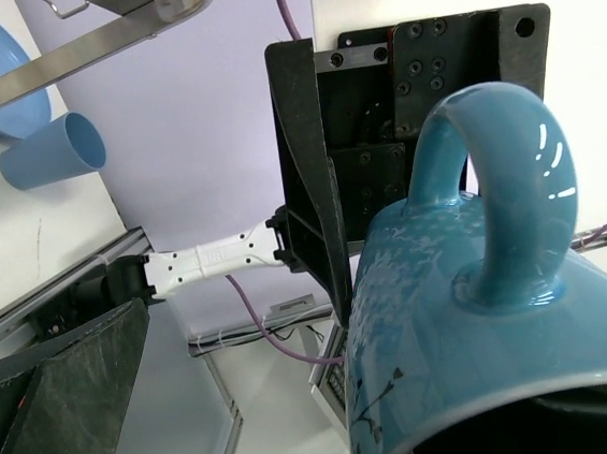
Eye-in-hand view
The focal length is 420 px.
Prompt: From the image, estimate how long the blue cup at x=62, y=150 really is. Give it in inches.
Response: 5.7 inches.

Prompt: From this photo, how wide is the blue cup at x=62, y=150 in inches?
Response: 2.9 inches.

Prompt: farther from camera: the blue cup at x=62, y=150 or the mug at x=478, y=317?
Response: The blue cup.

